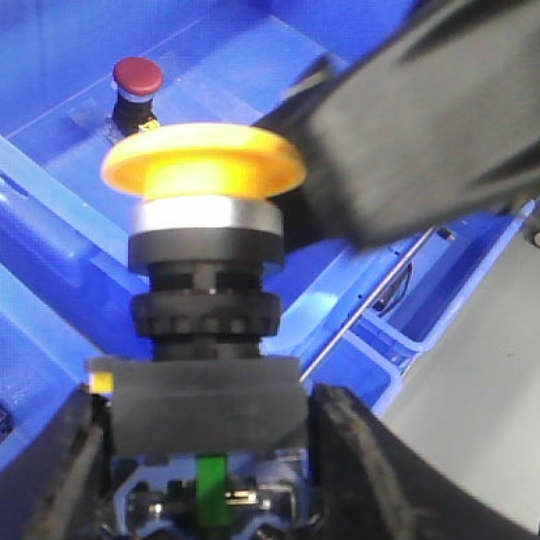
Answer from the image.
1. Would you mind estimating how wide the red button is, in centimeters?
3.7 cm
